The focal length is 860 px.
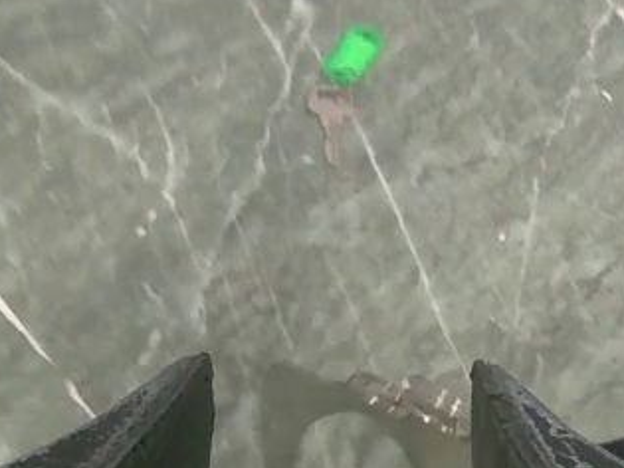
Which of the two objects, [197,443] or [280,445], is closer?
[197,443]

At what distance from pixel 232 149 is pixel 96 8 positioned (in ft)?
0.39

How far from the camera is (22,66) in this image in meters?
0.46

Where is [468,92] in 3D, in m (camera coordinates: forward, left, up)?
(0.486, -0.090, 0.080)

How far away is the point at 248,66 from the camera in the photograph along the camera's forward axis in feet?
1.56

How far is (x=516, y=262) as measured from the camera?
42.8 cm

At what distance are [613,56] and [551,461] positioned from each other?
18.51 inches

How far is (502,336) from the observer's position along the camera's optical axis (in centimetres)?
40.5

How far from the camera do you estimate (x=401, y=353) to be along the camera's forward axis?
39.4 cm

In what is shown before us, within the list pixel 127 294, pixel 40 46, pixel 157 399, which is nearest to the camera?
pixel 157 399

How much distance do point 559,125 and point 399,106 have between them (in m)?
0.09

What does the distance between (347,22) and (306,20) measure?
2.4 cm

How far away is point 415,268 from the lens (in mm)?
420

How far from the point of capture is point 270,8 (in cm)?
50.1

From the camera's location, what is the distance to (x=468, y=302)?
413 millimetres

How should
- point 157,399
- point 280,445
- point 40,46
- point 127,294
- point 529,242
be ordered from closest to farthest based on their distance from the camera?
1. point 157,399
2. point 280,445
3. point 127,294
4. point 529,242
5. point 40,46

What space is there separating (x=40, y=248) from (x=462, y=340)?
7.89 inches

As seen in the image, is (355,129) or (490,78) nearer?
(355,129)

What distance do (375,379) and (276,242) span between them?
0.275 ft

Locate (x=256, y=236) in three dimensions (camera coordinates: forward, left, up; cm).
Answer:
(41.9, 2.6, -0.2)

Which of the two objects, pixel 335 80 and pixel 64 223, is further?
pixel 335 80

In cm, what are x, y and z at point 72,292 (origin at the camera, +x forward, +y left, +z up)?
(39.3, 10.7, -2.7)

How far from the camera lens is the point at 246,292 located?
40.2cm
